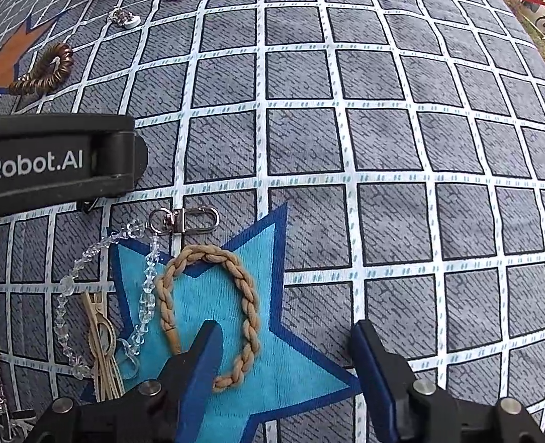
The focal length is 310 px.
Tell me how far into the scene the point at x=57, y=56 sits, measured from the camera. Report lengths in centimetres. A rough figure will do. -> 16 cm
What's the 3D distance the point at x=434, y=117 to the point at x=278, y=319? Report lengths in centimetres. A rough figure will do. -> 13 cm
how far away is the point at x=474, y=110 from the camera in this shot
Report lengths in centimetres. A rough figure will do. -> 15 cm
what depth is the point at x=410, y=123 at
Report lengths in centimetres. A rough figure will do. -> 14 cm
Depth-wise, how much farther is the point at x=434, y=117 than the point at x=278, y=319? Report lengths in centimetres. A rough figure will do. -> 2 cm
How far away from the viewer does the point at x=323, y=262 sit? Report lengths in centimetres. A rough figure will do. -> 13 cm
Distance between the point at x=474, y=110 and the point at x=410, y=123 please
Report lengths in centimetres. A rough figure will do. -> 5 cm
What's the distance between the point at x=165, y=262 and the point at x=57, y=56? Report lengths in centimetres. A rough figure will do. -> 18 cm
